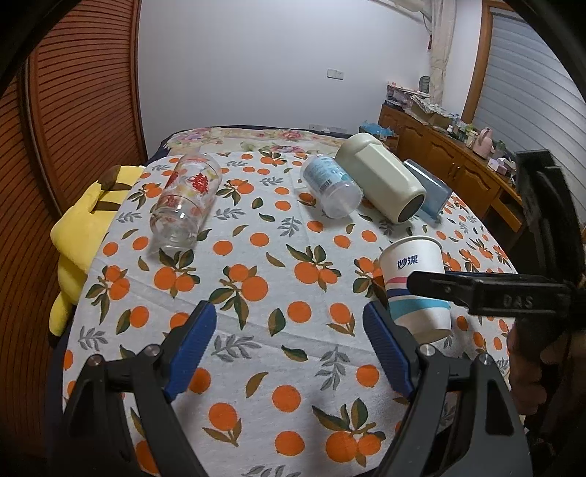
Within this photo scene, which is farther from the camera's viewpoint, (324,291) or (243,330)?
(324,291)

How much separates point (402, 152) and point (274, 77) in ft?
4.440

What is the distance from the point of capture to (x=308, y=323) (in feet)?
0.599

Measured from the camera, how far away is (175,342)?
7.7cm

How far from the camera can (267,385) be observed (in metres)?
0.141

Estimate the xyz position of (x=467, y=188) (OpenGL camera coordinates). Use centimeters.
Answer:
(120.8, 38.0, -116.3)

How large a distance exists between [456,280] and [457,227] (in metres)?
0.307

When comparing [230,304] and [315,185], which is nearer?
[230,304]

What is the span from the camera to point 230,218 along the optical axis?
0.262 metres

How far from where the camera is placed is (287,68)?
156.0 cm

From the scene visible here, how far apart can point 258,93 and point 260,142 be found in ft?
3.320

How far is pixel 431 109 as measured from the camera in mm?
1310

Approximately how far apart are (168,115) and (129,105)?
112.2 centimetres

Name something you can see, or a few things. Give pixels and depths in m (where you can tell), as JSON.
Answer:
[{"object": "yellow plush", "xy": [81, 235]}, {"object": "blue label", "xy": [330, 184], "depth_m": 0.260}, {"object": "cream tumbler", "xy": [381, 180], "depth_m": 0.276}, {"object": "printed glass", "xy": [187, 202]}, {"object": "wooden cabinet", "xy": [458, 165], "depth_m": 1.204}]

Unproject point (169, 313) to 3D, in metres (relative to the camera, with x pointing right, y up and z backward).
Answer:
(-0.105, -0.059, -0.167)

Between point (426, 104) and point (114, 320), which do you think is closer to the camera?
point (114, 320)

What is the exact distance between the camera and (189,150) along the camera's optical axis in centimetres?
93.2

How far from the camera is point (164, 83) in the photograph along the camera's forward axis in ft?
4.527
